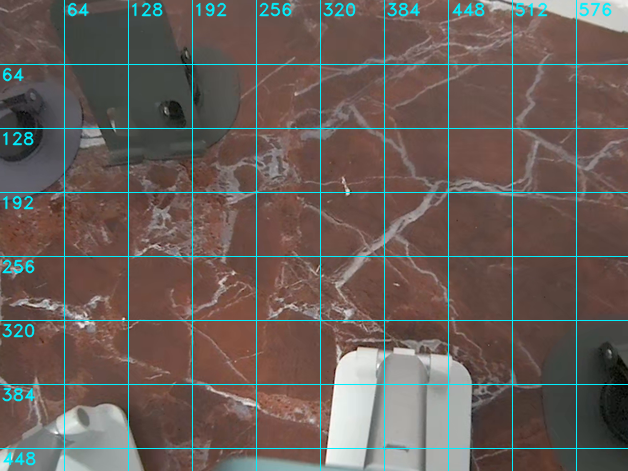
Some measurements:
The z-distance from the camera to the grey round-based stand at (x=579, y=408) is 0.212 m.
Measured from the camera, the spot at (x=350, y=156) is 0.290 m away.
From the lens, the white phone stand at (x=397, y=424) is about 0.174 m away.
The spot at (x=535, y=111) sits 0.281 m from the camera.
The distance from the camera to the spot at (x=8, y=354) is 0.277 m.
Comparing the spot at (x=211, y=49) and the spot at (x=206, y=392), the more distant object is the spot at (x=211, y=49).
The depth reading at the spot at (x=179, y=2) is 0.366 m.
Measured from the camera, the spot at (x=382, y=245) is 0.264 m away.
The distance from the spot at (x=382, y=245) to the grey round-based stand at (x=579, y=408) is 0.123 m.
